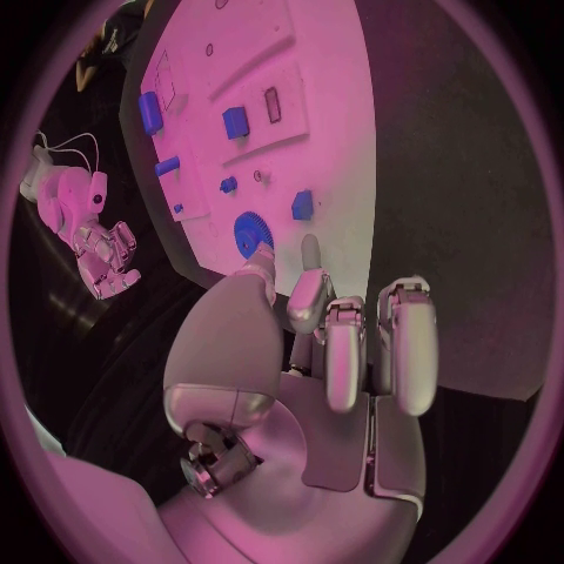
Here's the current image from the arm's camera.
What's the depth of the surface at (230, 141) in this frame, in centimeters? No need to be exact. Seen from the camera, the surface at (230, 141) lies at a depth of 14 cm.
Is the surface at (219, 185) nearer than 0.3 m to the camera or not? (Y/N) Y.
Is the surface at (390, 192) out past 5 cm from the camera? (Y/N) Y.
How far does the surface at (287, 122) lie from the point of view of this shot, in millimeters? The distance from the camera to the surface at (287, 122) is 108 mm.
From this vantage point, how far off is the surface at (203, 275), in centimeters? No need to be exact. The surface at (203, 275) is at a depth of 41 cm.
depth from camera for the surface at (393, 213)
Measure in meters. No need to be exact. The distance between the lens and the surface at (393, 213) is 0.12 m.
